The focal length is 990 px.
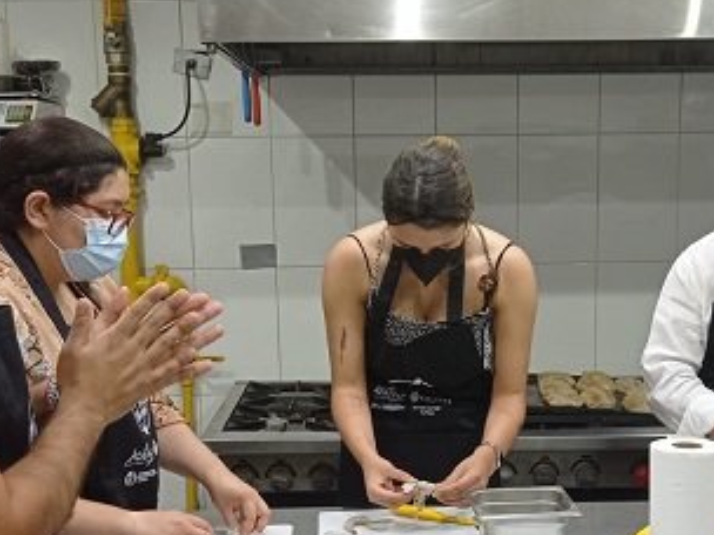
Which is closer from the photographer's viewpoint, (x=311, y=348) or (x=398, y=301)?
(x=398, y=301)

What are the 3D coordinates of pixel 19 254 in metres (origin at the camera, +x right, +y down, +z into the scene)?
(-0.50, -0.02, 1.53)

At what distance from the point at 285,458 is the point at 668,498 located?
4.14ft

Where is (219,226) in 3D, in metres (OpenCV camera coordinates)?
(-0.42, -0.12, 3.12)

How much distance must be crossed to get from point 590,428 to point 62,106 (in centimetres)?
182

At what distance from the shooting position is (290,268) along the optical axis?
10.2 ft

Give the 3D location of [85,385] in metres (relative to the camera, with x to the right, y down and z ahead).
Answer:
(-0.29, 0.13, 1.10)

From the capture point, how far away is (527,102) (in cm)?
303

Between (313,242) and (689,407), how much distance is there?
4.91 ft

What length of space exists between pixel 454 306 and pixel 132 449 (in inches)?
29.9

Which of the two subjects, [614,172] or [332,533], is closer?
[332,533]

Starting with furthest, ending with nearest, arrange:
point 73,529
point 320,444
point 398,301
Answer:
point 320,444 > point 398,301 > point 73,529

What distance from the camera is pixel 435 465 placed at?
82.0 inches

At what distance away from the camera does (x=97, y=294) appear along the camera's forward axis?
168 cm

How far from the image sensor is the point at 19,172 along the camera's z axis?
5.04 feet

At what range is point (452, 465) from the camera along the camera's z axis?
6.82 feet

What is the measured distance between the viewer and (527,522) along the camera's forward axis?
1.49 meters

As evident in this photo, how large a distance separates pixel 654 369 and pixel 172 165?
5.58ft

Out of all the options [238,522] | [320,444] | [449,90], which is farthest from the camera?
[449,90]

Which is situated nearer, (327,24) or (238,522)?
(238,522)

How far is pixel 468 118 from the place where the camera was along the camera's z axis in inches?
120

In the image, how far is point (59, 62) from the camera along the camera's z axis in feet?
10.1

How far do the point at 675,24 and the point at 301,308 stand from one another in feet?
4.71
